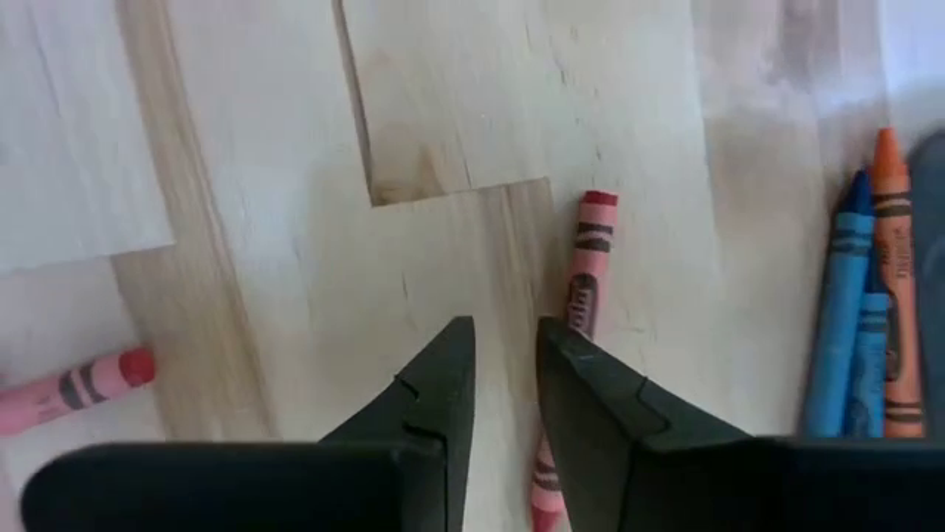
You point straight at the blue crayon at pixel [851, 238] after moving 0.093 m to the right and 0.017 m up.
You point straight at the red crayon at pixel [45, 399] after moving 0.098 m to the left and 0.005 m down.
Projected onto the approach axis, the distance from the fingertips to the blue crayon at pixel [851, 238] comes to 0.027 m.
